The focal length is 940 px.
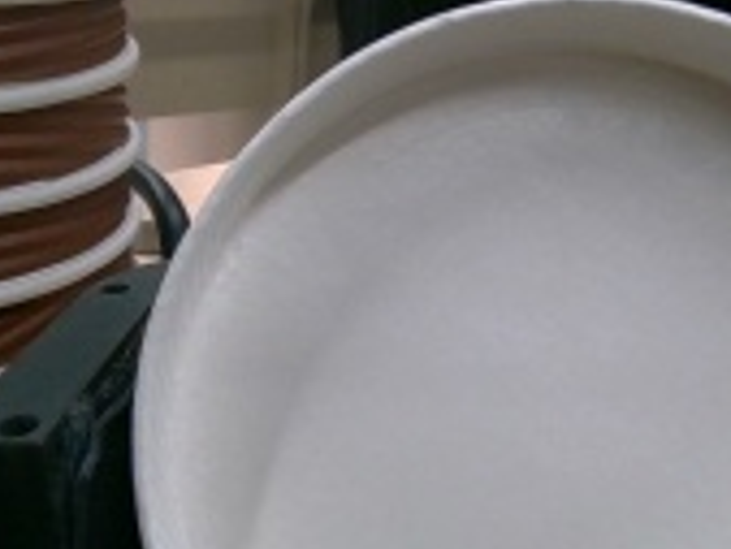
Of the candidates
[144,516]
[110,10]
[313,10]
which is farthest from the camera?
[313,10]

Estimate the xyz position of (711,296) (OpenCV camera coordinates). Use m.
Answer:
(0.033, 0.002, 0.086)

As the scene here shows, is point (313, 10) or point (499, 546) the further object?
point (313, 10)

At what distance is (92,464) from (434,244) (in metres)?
0.036

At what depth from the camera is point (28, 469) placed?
0.073 meters

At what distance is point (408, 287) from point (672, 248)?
0.084ft

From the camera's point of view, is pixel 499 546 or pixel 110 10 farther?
pixel 110 10

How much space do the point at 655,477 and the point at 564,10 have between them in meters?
0.043

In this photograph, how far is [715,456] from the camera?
0.273 feet

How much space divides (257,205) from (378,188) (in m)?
0.012

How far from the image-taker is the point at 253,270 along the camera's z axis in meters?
0.089

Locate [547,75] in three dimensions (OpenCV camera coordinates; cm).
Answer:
(1.7, -1.9, 8.9)

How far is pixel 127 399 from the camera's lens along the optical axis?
86 mm

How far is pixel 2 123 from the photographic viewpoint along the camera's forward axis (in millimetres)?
146

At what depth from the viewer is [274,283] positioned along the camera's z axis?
0.293 ft

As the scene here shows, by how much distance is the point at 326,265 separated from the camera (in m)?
0.090

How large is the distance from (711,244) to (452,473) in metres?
0.033

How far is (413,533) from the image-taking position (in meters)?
0.085

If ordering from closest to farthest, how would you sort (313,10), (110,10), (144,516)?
(144,516)
(110,10)
(313,10)

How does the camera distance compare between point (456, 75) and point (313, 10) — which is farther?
point (313, 10)

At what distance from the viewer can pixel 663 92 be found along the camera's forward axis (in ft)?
0.287

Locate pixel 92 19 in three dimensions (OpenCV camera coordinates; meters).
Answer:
(-0.043, -0.041, 0.156)
